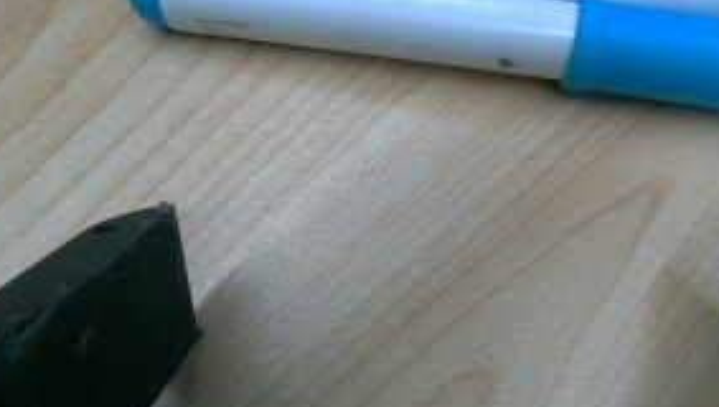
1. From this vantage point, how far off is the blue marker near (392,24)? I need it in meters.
0.111 m from the camera.
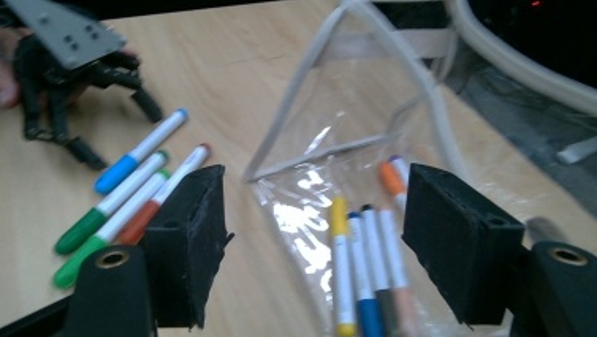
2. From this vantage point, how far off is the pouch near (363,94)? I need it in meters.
0.499 m from the camera.
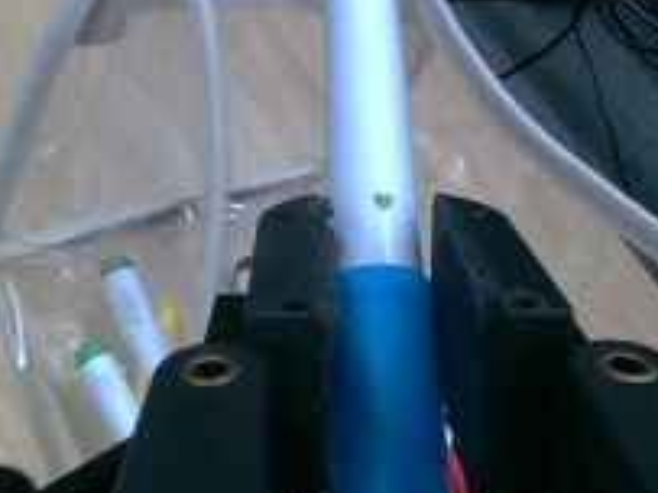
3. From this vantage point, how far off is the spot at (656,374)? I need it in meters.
0.066 m from the camera.
